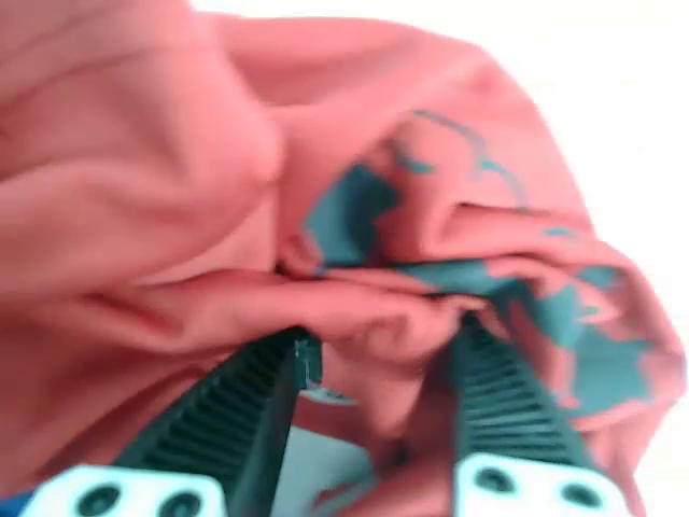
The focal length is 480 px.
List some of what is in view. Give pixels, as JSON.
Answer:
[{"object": "red shirt", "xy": [215, 161]}]

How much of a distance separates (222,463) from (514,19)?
0.108 m

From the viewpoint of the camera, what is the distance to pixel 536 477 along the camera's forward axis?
73mm

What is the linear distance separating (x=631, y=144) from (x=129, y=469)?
128 mm

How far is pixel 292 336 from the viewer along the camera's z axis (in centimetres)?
11.4

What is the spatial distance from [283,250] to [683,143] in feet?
0.330

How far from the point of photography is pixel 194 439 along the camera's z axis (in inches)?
3.30

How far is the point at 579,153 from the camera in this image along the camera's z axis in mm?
121

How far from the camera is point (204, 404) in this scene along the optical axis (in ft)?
0.299

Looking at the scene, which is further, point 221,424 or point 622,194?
point 622,194

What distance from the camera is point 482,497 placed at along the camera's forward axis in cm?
7.0

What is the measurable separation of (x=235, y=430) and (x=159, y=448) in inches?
0.49

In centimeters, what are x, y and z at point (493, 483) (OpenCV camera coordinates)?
(2.3, 3.4, 7.4)

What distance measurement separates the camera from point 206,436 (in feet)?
0.278

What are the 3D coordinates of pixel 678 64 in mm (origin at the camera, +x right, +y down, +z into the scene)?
(77, -45, 112)

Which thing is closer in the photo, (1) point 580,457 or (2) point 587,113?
(1) point 580,457

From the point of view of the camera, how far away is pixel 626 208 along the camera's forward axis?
0.125 meters
